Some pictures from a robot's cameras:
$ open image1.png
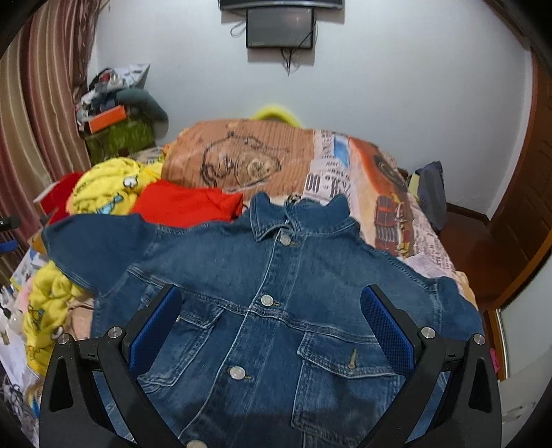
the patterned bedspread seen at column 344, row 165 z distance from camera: 514 millimeters
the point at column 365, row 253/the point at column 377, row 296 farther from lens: the point at column 365, row 253
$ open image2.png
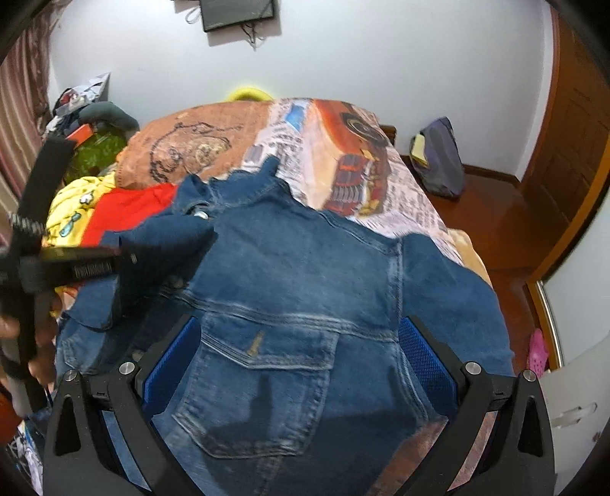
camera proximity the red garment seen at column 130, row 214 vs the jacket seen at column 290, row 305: the jacket
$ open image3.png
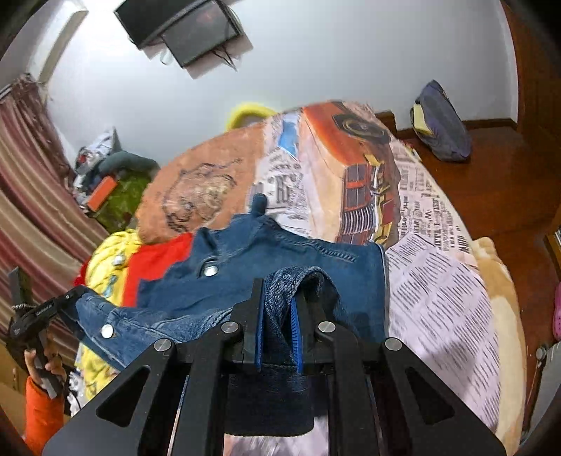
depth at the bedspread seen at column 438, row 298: 178 millimeters
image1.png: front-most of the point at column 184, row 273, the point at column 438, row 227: the point at column 184, row 273
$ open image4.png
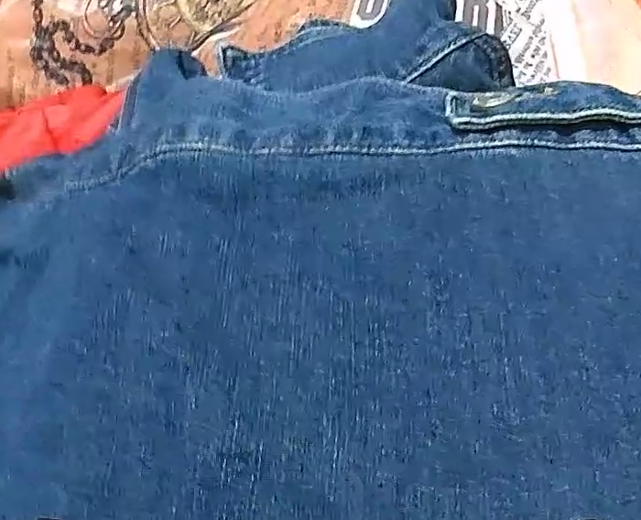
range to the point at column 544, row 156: 172 millimeters
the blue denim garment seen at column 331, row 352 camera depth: 139 millimeters
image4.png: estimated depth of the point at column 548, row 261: 148 millimeters
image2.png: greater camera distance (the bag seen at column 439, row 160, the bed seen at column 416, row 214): the bag
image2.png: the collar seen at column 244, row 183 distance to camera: 337 millimeters
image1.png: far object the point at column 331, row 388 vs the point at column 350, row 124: the point at column 350, row 124
